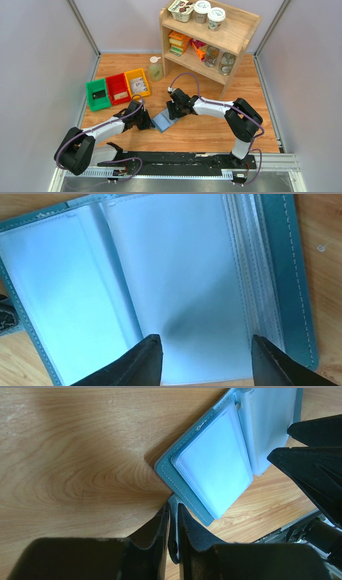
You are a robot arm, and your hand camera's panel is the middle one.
**Question:** How much lateral travel brings the tool tip in line with the pocket page located at (x=179, y=270)?
**Answer:** left by 0.007 meters

**Question:** Robot self-check: advance 0.035 meters in gripper direction; still short of the pocket page located at (x=179, y=270)?
**Answer:** no

